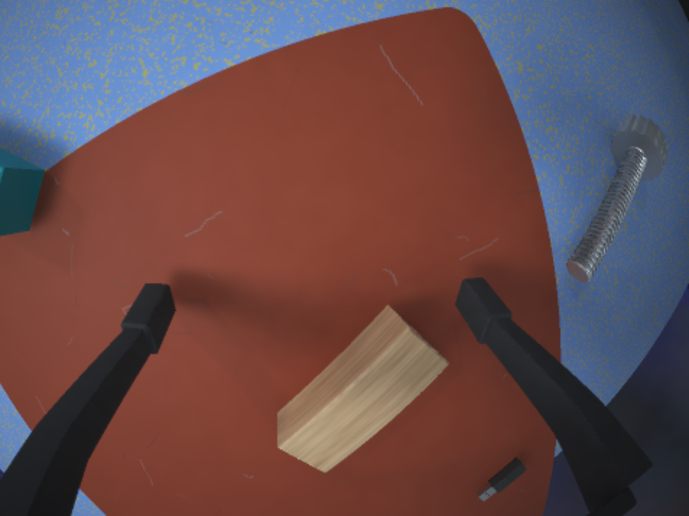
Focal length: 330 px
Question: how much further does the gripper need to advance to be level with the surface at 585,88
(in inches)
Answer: 2.1 in

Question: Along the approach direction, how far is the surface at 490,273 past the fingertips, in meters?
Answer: 0.015 m

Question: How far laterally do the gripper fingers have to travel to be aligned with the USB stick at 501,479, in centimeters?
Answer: 12.7 cm right

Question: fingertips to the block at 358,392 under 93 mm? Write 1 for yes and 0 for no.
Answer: 1

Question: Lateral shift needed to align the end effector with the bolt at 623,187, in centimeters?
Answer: 16.1 cm right

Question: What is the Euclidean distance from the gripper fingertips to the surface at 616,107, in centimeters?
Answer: 22.4 cm

